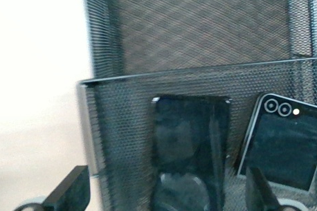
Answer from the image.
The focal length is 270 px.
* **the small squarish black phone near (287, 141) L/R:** right
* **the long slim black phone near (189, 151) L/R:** right
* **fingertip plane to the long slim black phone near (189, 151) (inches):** 3
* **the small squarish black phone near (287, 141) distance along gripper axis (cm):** 8
